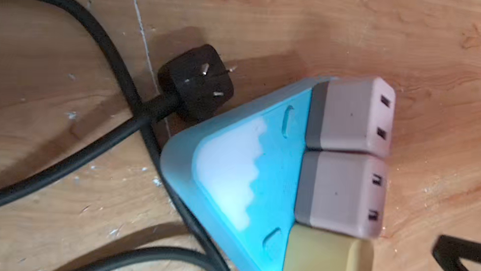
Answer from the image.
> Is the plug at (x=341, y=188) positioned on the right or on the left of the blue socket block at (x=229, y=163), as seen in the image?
Right.
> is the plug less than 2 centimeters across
No.
